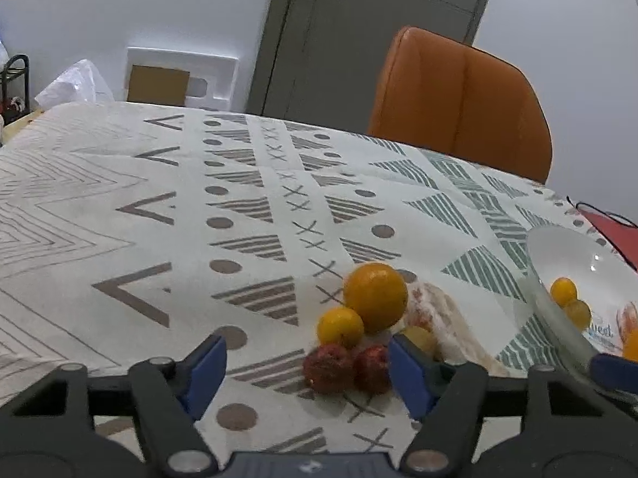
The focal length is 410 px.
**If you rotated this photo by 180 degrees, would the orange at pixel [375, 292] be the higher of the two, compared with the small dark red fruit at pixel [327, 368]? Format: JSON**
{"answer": "no"}

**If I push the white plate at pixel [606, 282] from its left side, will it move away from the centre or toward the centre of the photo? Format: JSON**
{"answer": "away from the centre"}

